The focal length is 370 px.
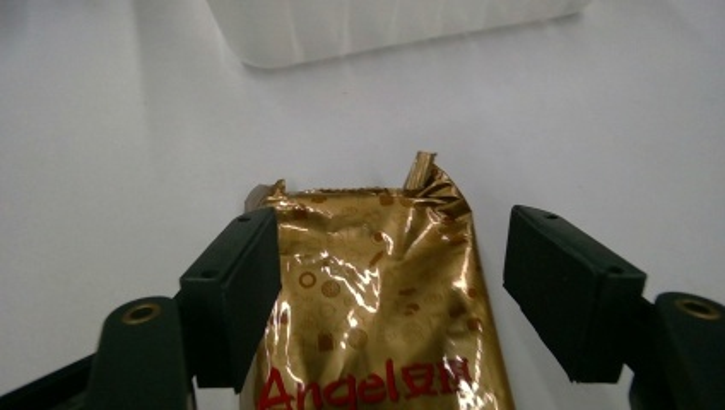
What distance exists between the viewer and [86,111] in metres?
0.184

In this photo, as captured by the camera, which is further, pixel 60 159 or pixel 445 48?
pixel 445 48

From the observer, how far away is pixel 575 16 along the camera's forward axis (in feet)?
0.757

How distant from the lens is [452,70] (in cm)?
20.7

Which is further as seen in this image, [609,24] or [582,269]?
[609,24]

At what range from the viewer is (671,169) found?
0.186m

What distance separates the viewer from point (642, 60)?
21.8 centimetres

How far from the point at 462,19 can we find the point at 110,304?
0.705ft

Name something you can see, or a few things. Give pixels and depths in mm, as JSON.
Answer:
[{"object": "gold packet", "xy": [377, 299], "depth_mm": 121}]

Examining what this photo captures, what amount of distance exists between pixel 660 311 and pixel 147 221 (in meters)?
0.176

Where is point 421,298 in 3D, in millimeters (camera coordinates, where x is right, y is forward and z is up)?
(20, 123, -31)

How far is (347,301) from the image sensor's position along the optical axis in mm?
120

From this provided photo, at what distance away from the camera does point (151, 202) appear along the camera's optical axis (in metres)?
0.166

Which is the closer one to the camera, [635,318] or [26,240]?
[635,318]

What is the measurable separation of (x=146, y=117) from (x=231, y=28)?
6.3cm

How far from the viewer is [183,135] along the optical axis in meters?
0.181

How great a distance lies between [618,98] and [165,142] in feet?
0.791

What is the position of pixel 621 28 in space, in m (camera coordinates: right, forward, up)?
(0.162, 0.229, 0.111)
